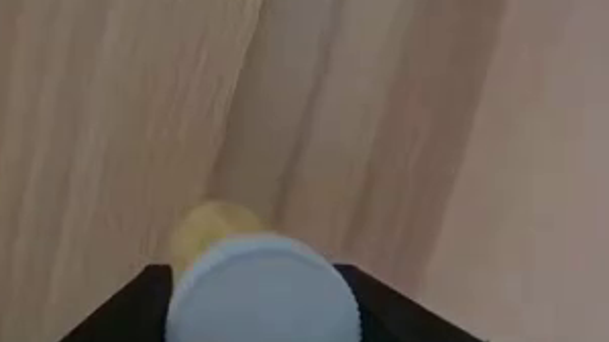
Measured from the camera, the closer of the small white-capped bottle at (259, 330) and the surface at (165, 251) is the small white-capped bottle at (259, 330).
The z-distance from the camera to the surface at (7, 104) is 150 millimeters.
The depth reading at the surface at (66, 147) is 154 millimeters.
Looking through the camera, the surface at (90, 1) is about 152 millimeters away.
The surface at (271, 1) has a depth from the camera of 201 millimeters.
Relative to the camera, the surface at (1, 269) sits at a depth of 153 millimeters.
